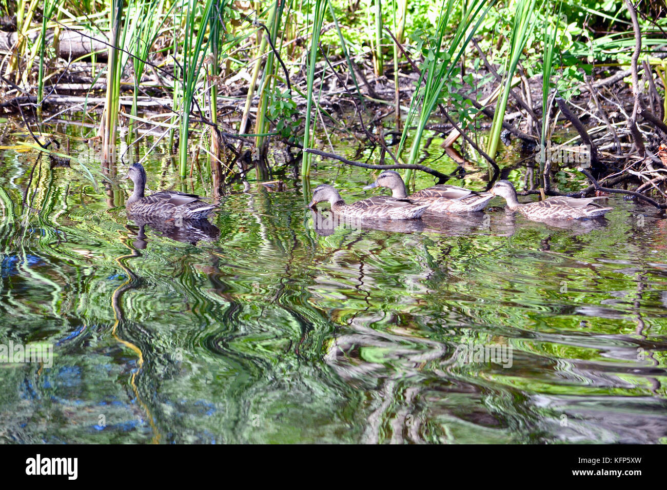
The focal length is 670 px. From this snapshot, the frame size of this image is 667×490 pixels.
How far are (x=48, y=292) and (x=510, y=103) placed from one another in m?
9.06

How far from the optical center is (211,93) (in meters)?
8.35

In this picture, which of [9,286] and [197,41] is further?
[197,41]

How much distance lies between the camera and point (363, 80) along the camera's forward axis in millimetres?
11805

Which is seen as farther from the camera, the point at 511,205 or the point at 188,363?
the point at 511,205

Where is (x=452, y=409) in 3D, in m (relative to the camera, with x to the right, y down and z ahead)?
(0.56, 0.78, 3.17)

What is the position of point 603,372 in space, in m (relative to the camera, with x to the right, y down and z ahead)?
(1.39, 0.66, 3.46)

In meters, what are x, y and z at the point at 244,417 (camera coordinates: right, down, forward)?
(-0.41, 0.80, 3.13)

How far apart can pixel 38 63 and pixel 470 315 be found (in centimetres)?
1124

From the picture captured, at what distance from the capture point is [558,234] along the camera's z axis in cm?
644

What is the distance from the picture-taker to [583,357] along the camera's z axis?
3621 millimetres

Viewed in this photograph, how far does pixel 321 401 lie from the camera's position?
326 centimetres

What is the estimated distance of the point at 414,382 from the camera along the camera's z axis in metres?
3.39

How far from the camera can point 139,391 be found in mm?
3301

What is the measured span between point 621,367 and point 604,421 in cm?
53

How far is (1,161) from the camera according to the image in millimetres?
9188

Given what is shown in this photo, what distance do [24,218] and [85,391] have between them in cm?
364

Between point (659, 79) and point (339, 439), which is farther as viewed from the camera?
point (659, 79)

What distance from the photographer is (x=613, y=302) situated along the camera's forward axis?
14.4 ft

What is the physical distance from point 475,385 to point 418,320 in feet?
2.68
